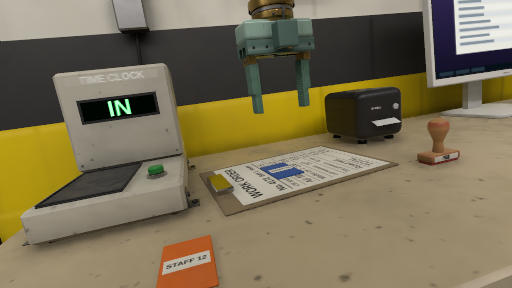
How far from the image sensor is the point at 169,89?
0.513 m

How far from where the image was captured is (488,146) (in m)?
0.489

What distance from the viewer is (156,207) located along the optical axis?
357 mm

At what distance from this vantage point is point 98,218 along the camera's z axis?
34.0cm

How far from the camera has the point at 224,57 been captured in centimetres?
73.4

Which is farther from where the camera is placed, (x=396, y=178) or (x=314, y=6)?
(x=314, y=6)

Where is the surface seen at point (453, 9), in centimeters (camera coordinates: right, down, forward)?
(53.5, -36.5, 69.2)

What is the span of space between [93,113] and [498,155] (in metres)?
0.725

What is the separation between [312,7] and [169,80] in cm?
52.1

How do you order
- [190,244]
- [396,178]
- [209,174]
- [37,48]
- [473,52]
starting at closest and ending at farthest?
[190,244] → [396,178] → [209,174] → [37,48] → [473,52]

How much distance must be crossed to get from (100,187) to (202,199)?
0.151m

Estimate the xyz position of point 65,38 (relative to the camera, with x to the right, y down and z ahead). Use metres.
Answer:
(-0.470, -0.261, 0.631)

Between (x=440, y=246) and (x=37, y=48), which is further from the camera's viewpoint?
(x=37, y=48)

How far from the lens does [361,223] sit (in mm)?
287

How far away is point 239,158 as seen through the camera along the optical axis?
0.657 metres

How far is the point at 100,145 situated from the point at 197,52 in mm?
365

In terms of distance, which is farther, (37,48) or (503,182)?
(37,48)

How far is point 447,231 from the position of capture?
252 mm

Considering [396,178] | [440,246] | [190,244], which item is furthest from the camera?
[396,178]

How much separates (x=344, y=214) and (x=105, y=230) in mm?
322

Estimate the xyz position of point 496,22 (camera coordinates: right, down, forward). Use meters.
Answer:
(0.690, -0.349, 0.733)

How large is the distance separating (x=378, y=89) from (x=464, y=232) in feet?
1.419

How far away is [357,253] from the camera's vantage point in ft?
0.782
